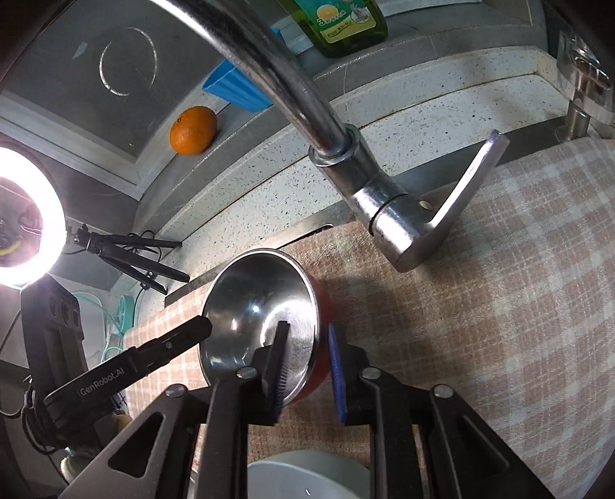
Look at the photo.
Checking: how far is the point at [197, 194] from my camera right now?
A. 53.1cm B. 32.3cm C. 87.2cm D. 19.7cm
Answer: B
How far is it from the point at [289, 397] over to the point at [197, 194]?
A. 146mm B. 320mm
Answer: B
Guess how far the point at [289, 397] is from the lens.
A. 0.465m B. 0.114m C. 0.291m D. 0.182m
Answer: B
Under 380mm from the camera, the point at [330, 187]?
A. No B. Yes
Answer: B
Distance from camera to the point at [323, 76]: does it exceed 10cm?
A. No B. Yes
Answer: B
